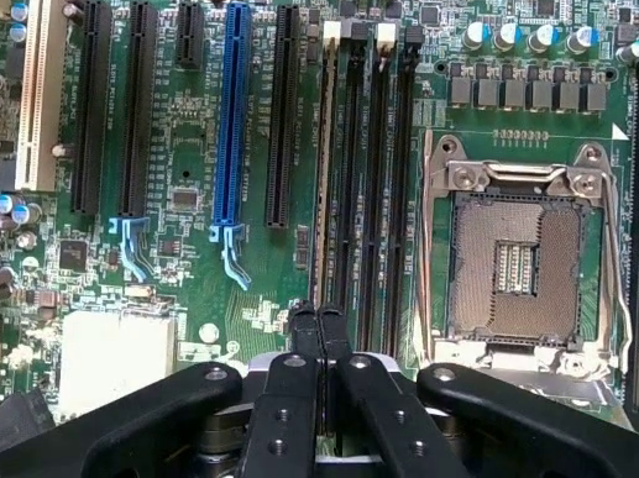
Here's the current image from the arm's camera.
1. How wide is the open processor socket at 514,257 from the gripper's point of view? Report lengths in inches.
About 3.0 in
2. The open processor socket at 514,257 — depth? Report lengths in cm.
About 19.2 cm
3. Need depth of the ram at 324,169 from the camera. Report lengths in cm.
About 19.8 cm
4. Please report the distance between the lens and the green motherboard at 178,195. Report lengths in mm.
About 206 mm
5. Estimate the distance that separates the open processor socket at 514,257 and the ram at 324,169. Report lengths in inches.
About 3.3 in
